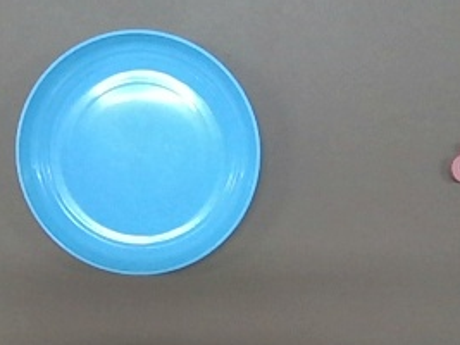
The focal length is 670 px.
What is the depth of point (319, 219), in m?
0.568
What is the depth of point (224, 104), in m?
0.544
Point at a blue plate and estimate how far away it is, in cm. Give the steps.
Position in the image: (138, 130)
Opposite edges: (16, 151), (259, 151)
Span in pixels = 259 - 16 = 243 px
Actual span ≈ 19.6 cm
Distance = focal length · actual span / span in pixels = 670 · 19.6 / 243 = 54.0 cm
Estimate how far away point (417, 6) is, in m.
0.546
